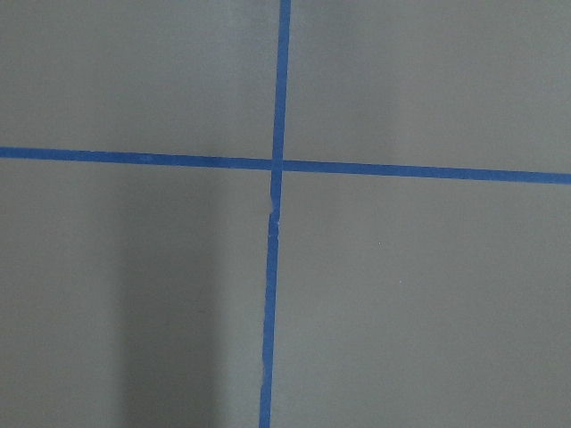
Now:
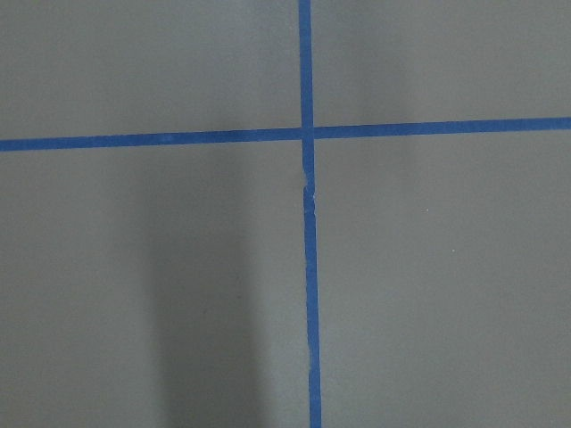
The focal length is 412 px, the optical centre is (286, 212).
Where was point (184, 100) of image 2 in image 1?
[166, 125]
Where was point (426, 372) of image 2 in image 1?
[369, 392]
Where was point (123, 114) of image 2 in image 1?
[107, 132]
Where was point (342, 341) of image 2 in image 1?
[294, 359]
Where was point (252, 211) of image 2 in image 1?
[221, 232]
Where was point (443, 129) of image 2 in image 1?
[398, 172]
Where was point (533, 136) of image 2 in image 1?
[476, 185]
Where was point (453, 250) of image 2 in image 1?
[400, 281]
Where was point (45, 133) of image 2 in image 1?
[31, 143]
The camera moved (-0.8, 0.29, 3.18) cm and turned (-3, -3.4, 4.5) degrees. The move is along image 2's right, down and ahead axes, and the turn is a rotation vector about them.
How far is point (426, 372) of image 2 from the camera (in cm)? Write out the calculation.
In image 1: (369, 392)
Lens distortion: small
Corrected for the turn = (369, 392) rotated by (3, 3.4, -4.5) degrees = (406, 361)
Disparity in x = 406 - 426 = -20 px
Pixels from centre = 406 - 286 = 120 px
Depth = (focal length * move right - pixels from centre * move ahead) / disparity = (412 * (-0.8) - 120 * 3.18) / (-20) = (-329.6 - 381.6) / (-20) = -711.2 / (-20) = 35.6 cm
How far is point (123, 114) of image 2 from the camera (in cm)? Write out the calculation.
In image 1: (107, 132)
Lens distortion: small
Corrected for the turn = (107, 132) rotated by (3, 3.4, -4.5) degrees = (127, 125)
Disparity in y = 125 - 114 = 11 px
Pixels from centre = 125 - 212 = -87 px
Depth = (focal length * move down - pixels from centre * move ahead) / disparity = (412 * 0.29 - (-87) * 3.18) / 11 = (119.48 - (-276.66)) / 11 = 396.14 / 11 = 36.0 cm
